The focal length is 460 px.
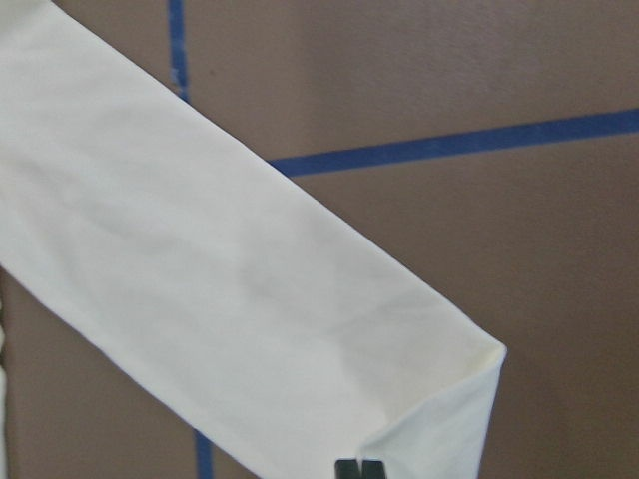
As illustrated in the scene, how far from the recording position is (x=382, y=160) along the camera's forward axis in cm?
22.8

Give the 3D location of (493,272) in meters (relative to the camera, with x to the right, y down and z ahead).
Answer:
(0.080, 0.016, 0.213)

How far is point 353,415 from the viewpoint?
22.2 centimetres

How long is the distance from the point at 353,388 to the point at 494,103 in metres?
0.151

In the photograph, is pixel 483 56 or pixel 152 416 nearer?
pixel 483 56

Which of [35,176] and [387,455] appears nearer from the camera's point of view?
[387,455]

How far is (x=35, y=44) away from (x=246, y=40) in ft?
0.468

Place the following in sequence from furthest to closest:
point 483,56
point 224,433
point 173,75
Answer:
point 173,75
point 224,433
point 483,56

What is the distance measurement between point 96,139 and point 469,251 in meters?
0.218

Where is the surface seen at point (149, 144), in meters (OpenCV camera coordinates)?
(-0.097, -0.053, 0.261)

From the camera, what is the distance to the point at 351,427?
0.222 m

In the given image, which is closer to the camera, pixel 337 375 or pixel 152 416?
pixel 337 375

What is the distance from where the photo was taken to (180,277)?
250mm

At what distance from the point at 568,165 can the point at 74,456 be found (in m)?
0.309

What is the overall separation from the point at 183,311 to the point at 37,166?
131 mm

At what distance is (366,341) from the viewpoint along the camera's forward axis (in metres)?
0.224

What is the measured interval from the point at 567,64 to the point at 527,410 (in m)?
0.157

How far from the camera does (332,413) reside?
225 millimetres

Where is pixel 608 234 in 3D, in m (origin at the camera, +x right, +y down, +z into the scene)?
(0.126, -0.002, 0.202)

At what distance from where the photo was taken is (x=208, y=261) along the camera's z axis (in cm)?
24.6

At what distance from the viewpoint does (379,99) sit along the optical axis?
230mm

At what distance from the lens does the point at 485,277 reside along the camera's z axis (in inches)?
8.42

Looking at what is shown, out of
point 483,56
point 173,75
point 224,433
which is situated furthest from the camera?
point 173,75
